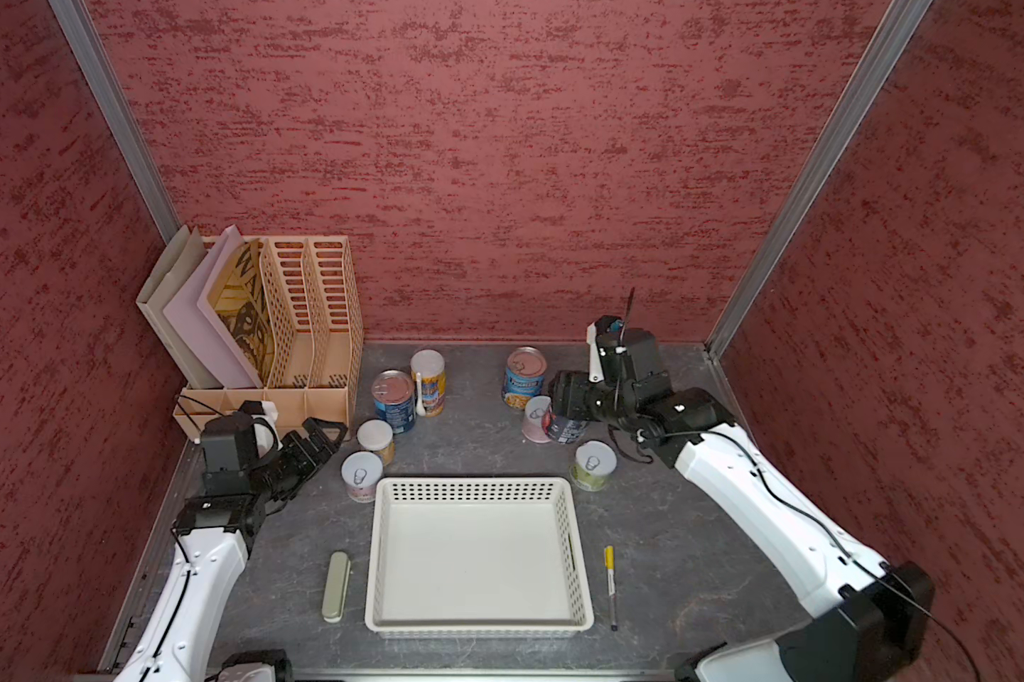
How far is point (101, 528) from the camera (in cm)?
83.6
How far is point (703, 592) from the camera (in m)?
0.86
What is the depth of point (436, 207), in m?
0.99
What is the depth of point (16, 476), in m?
0.67
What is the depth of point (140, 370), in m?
0.94
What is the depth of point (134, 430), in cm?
91.7
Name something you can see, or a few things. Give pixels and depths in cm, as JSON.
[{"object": "beige folder", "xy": [185, 252], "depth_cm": 95.7}, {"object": "beige oblong case", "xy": [340, 565], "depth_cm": 85.7}, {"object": "pink folder", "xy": [194, 312], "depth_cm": 88.1}, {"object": "yellow black patterned magazine", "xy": [242, 296], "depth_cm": 101.9}, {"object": "yellow capped pen", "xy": [610, 551], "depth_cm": 89.9}]
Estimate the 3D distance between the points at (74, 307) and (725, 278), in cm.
123.0
